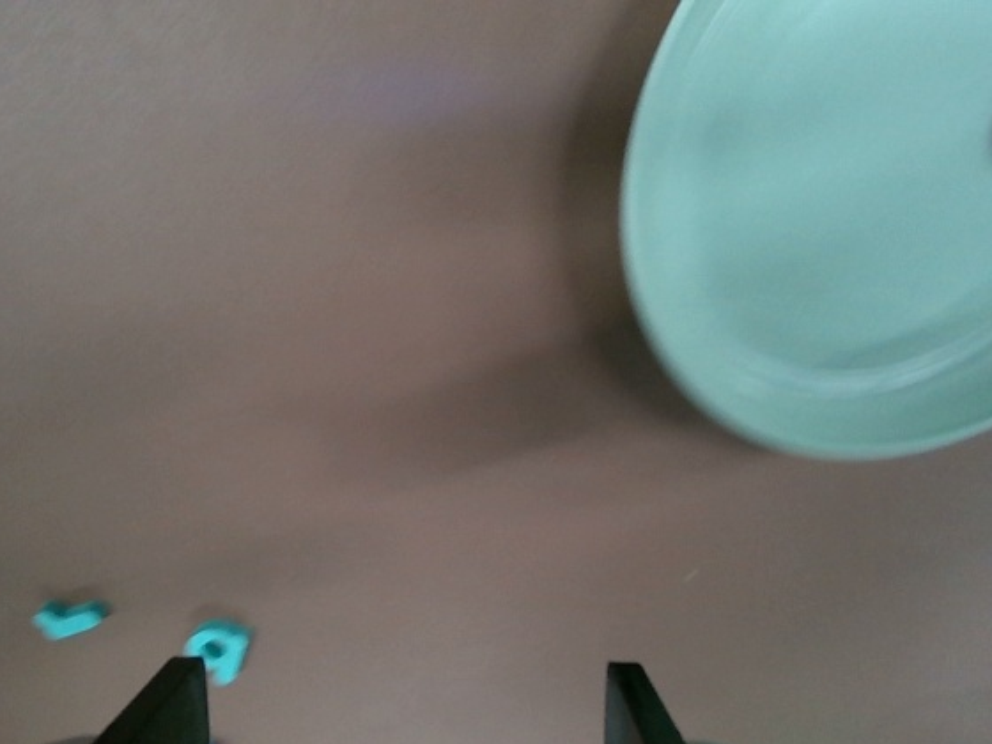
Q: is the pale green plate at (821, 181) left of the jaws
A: Nope.
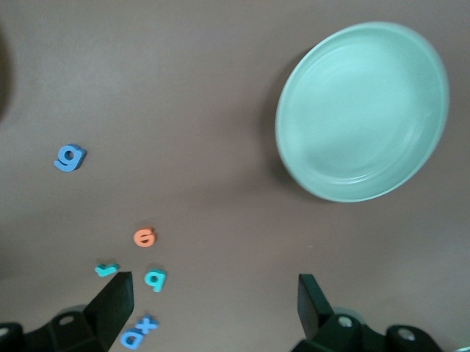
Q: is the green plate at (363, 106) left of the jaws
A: Nope.
